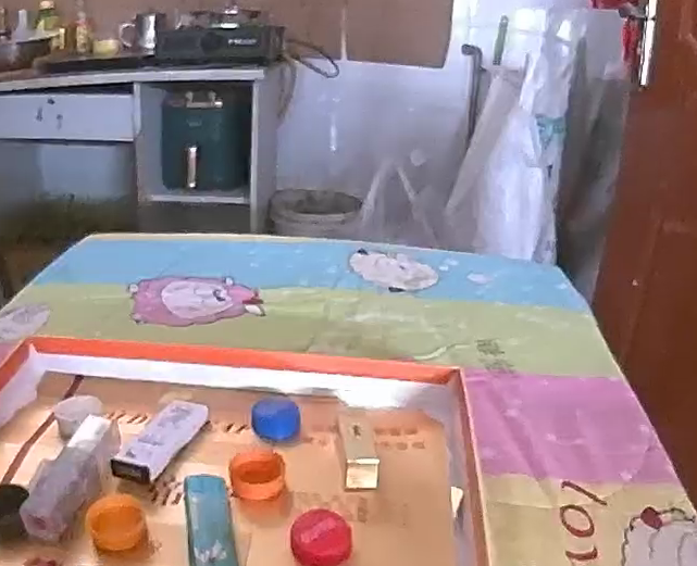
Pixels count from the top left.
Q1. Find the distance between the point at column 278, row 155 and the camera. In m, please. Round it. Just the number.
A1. 2.2

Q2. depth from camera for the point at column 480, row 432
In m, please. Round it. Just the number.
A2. 0.4

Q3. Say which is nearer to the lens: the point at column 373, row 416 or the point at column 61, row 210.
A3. point at column 373, row 416

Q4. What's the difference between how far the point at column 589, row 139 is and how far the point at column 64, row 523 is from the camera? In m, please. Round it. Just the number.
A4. 1.4

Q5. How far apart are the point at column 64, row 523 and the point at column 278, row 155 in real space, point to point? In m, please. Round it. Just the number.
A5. 2.0

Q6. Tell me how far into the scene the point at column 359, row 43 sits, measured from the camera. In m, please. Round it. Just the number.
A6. 2.1

